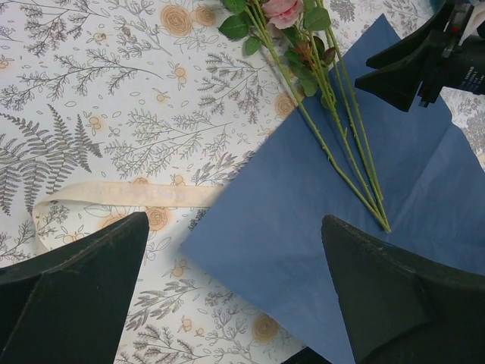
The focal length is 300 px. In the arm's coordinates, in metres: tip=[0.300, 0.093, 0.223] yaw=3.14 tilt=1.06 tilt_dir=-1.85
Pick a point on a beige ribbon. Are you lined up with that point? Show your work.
Beige ribbon: at (111, 193)
Where the gripper would land if lowered straight down: (154, 219)
Error right in the image ≈ -0.047 m
Error up in the image ≈ 0.027 m
Image right, in the arm's axes = (cos(yaw), sin(yaw)) = (cos(3.14), sin(3.14)) = (-1.000, 0.002)
Image up, in the arm's axes = (-sin(yaw), cos(yaw)) = (-0.002, -1.000)
Move = error right × image right + error up × image up = -0.047 × (-1.000, 0.002) + 0.027 × (-0.002, -1.000) = (0.047, -0.027) m
New position = tip + move = (0.300, 0.093) + (0.047, -0.027) = (0.347, 0.066) m
Length of the move = √(0.047² + (-0.027)²) = 0.054 m
Lined up (within 0.02 m)? 0.054 ≥ 0.02, so no
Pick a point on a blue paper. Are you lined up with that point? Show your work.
Blue paper: at (256, 240)
Where the gripper would land if lowered straight down: (154, 219)
Error right in the image ≈ 0.128 m
Error up in the image ≈ -0.027 m
Image right, in the arm's axes = (cos(yaw), sin(yaw)) = (cos(3.14), sin(3.14)) = (-1.000, 0.002)
Image up, in the arm's axes = (-sin(yaw), cos(yaw)) = (-0.002, -1.000)
Move = error right × image right + error up × image up = 0.128 × (-1.000, 0.002) + (-0.027) × (-0.002, -1.000) = (-0.128, 0.027) m
New position = tip + move = (0.300, 0.093) + (-0.128, 0.027) = (0.172, 0.120) m
Length of the move = √((-0.128)² + 0.027²) = 0.131 m
Lined up (within 0.02 m)? 0.131 ≥ 0.02, so no
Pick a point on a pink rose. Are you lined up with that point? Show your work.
Pink rose: at (282, 13)
Where the gripper would land if lowered straight down: (154, 219)
Error right in the image ≈ 0.147 m
Error up in the image ≈ 0.269 m
Image right, in the arm's axes = (cos(yaw), sin(yaw)) = (cos(3.14), sin(3.14)) = (-1.000, 0.002)
Image up, in the arm's axes = (-sin(yaw), cos(yaw)) = (-0.002, -1.000)
Move = error right × image right + error up × image up = 0.147 × (-1.000, 0.002) + 0.269 × (-0.002, -1.000) = (-0.148, -0.269) m
New position = tip + move = (0.300, 0.093) + (-0.148, -0.269) = (0.152, -0.176) m
Length of the move = √((-0.148)² + (-0.269)²) = 0.307 m
Lined up (within 0.02 m)? 0.307 ≥ 0.02, so no
